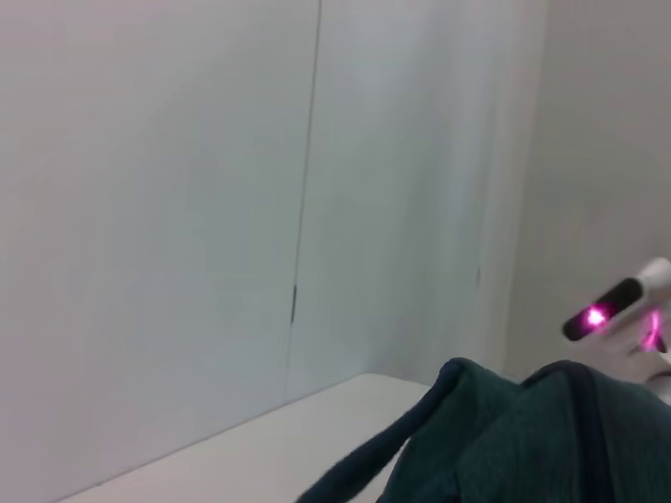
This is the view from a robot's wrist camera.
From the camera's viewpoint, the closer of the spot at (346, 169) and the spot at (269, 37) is the spot at (269, 37).
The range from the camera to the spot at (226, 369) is 62.0 centimeters.
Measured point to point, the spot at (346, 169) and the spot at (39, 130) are 41.0 centimeters apart.
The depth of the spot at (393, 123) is 86.4 centimeters.
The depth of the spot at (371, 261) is 86.3 centimeters.
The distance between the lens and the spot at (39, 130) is 41.7 centimeters.
